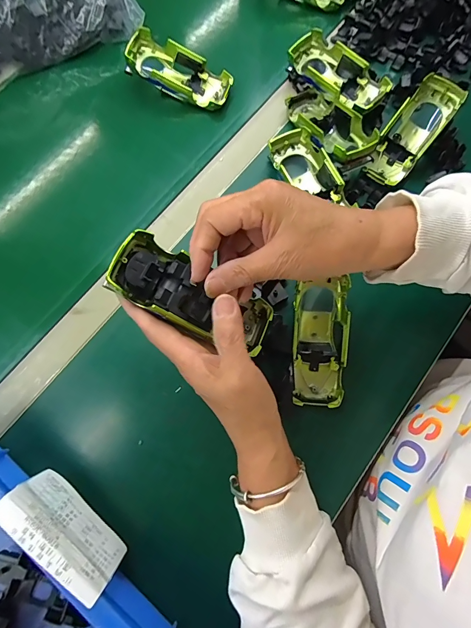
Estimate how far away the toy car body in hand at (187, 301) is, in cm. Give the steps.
Edge pixels: (115, 253), (263, 337)
Physical span ~ 13.8 cm
Span in pixels = sqrt((263 - 115)**2 + (337 - 253)**2) = 170 px
Focal length ~ 340 px
Distance from the camera = focal length * physical span / span in pixels = 340 * 13.8 / 170 = 27.6 cm
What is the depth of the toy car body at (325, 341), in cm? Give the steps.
Edge pixels: (328, 279), (323, 406)
Physical span ~ 12.8 cm
Span in pixels = sqrt((328 - 323)**2 + (406 - 279)**2) = 127 px
Distance from the camera = focal length * physical span / span in pixels = 340 * 12.8 / 127 = 34.3 cm
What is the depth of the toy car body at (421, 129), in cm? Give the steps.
Edge pixels: (450, 80), (372, 179)
Physical span ~ 15.0 cm
Span in pixels = sqrt((450 - 372)**2 + (179 - 80)**2) = 126 px
Distance from the camera = focal length * physical span / span in pixels = 340 * 15.0 / 126 = 40.5 cm
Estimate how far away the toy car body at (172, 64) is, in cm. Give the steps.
Edge pixels: (127, 43), (228, 97)
Physical span ~ 14.8 cm
Span in pixels = sqrt((228 - 127)**2 + (97 - 43)**2) = 115 px
Distance from the camera = focal length * physical span / span in pixels = 340 * 14.8 / 115 = 43.8 cm
